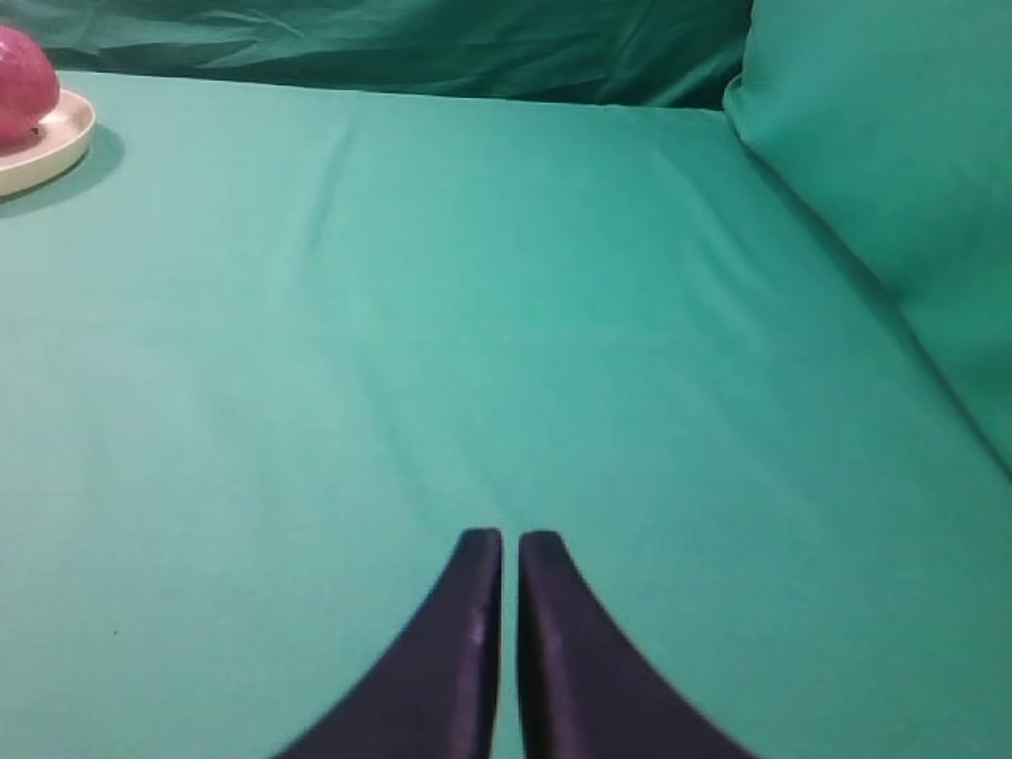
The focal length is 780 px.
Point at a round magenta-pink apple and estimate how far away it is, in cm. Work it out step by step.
Pixel: (29, 86)
Endpoints: (30, 38), (30, 130)
Apparent span = 130 − 38 = 92 px
Actual span ≈ 6.3 cm
Distance = focal length × actual span ÷ apparent span = 780 × 6.3 ÷ 92 = 53.4 cm
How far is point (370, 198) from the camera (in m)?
0.514
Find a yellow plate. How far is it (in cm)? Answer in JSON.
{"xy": [43, 165], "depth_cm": 49.6}
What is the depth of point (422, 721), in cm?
7.0
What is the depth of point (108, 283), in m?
0.419
